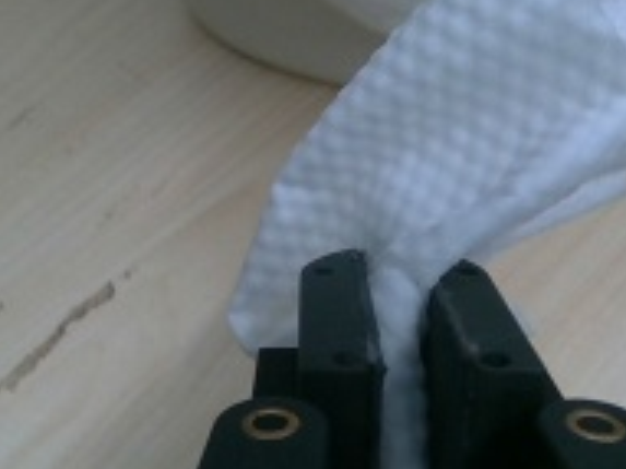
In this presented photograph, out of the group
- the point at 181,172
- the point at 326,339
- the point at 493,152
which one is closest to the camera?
the point at 326,339

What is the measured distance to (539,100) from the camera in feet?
0.331

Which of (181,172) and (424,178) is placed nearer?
(424,178)

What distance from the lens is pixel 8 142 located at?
0.273 m

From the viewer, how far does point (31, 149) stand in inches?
10.67

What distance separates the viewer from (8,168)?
26.7cm

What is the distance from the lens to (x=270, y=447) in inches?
2.62

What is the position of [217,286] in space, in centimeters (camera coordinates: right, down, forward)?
(-3.2, 1.8, 24.4)

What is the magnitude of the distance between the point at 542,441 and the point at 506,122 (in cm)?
5.1

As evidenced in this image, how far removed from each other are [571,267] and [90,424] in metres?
0.171

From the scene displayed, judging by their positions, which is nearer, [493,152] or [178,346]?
[493,152]

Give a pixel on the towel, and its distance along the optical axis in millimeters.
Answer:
(483, 129), 105 millimeters

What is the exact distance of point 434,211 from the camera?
0.356ft

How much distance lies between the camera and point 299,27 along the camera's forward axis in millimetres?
259

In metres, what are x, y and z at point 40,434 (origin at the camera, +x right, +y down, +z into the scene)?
(-0.085, 0.063, 0.221)

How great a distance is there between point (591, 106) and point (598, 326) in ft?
0.523

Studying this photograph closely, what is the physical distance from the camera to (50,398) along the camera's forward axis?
0.742 ft

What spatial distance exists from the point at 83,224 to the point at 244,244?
58mm
